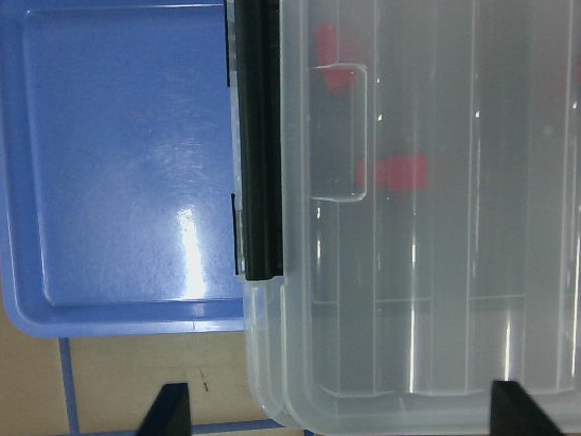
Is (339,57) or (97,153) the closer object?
(339,57)

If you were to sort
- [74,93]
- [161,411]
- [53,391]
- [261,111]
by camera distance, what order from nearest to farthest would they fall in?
[161,411] < [261,111] < [74,93] < [53,391]

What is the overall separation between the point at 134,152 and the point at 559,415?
40.8cm

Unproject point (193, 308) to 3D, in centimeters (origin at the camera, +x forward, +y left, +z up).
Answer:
(48.6, 9.5, -8.8)

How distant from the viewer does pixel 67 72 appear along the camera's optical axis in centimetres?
46.6

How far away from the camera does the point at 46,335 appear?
47.5cm

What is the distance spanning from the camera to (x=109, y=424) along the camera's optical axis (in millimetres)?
509

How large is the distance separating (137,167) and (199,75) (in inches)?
4.17

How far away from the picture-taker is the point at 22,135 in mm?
468

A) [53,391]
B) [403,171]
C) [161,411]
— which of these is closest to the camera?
[161,411]

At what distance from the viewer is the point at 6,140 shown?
0.457 metres

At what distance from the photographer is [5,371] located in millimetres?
503

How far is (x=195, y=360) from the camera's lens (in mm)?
499

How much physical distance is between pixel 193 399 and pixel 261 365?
219 millimetres

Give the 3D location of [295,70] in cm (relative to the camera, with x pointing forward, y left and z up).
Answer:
(29.9, -0.3, 9.1)

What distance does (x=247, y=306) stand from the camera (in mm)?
324

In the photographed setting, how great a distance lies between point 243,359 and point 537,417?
40.4cm

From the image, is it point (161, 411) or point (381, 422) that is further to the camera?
point (381, 422)

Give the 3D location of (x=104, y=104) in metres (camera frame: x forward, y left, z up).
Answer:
(0.469, 0.176, 0.108)

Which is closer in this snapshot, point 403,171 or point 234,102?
point 234,102

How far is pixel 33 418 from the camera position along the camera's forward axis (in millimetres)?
508

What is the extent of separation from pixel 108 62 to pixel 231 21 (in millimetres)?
214

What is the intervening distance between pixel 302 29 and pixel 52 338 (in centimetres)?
39.3
